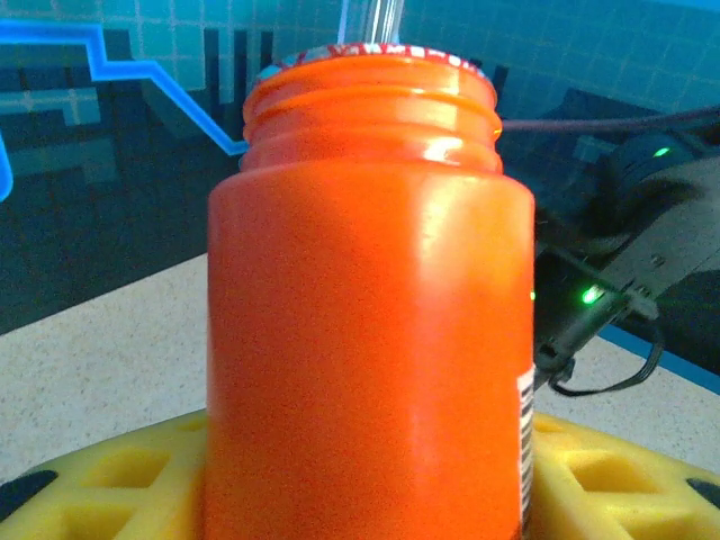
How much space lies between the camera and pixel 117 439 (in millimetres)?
71

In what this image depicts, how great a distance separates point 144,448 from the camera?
6.9cm

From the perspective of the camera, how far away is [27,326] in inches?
18.52

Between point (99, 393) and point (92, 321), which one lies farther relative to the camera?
point (92, 321)

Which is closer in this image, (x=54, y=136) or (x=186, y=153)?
(x=54, y=136)

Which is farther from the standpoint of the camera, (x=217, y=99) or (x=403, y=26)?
(x=403, y=26)

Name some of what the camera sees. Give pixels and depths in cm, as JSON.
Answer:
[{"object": "bottle", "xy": [371, 339], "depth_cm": 5.0}]

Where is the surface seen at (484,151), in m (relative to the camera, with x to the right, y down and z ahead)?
(0.018, -0.017, 0.062)

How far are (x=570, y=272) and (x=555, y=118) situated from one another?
0.459 metres

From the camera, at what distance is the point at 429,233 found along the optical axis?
0.165 feet

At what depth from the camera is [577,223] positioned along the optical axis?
237 mm

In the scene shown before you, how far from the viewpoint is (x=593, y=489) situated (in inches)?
2.61

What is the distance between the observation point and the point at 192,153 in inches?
21.73

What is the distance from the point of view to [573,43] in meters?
0.574

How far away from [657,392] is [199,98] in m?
0.676

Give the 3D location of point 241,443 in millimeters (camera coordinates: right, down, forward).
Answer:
(-15, 22, 55)

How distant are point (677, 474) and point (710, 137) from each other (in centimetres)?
22.8

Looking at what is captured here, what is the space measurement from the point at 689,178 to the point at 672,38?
45.2cm
